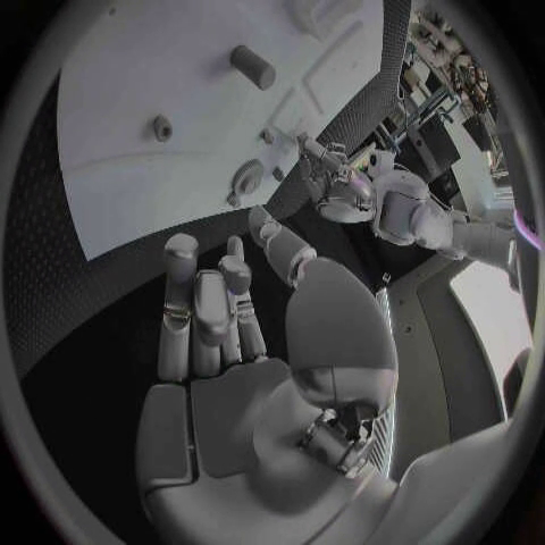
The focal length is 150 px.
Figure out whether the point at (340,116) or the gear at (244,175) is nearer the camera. The gear at (244,175)
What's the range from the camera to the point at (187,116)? 8.8 cm
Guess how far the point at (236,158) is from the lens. 18.7 cm
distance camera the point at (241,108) 12.0 cm
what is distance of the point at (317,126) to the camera 23.4 cm
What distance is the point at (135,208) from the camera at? 12.3 cm
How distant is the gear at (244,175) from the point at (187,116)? 12.9 cm
